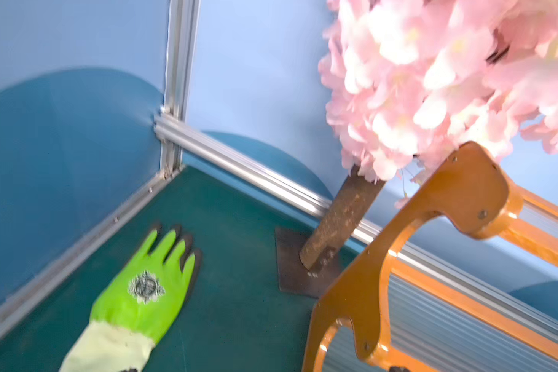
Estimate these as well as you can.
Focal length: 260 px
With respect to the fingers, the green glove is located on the left.
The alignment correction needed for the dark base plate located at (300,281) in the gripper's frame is 6.0 cm right and 19.2 cm down.
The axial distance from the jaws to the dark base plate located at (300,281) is 27.8 cm.
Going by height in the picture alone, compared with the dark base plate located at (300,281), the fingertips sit lower.
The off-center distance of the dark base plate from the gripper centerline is 6.0 cm right.
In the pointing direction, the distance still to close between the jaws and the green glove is 16.7 cm.
